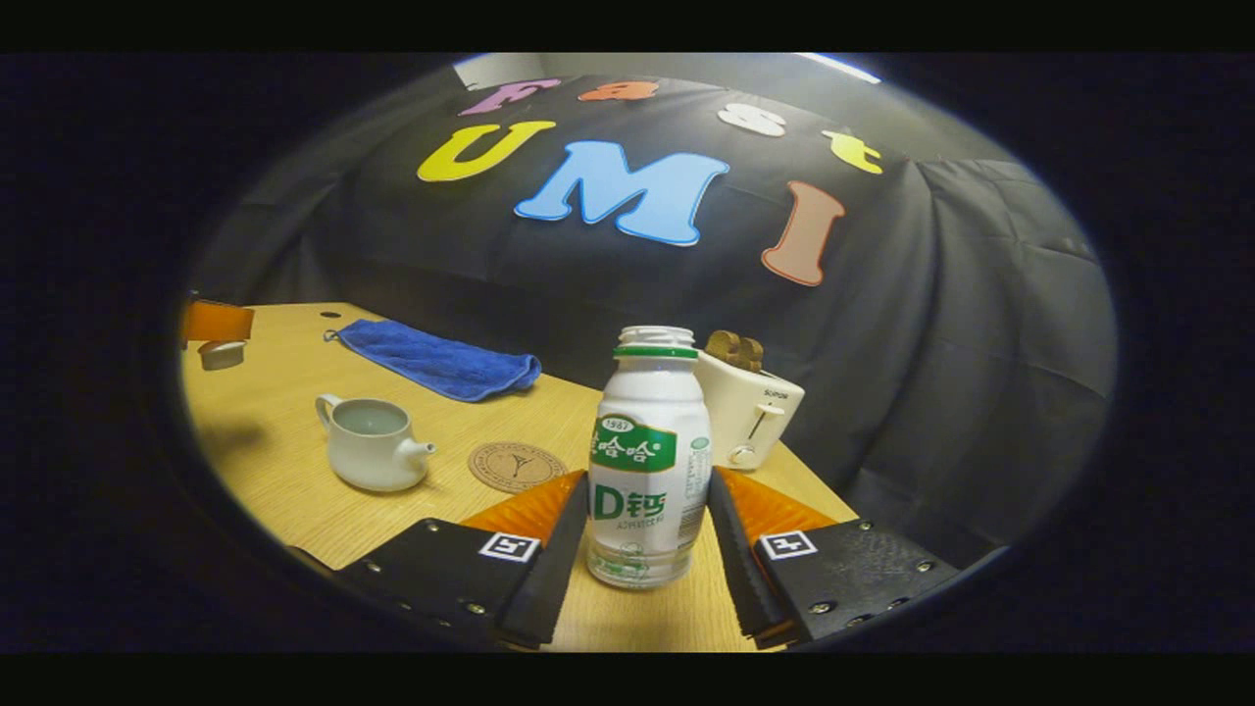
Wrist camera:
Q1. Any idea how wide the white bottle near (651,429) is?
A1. 2 inches

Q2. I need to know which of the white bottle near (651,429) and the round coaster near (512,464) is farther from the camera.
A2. The round coaster

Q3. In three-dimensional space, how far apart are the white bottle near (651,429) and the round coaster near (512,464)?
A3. 7 inches

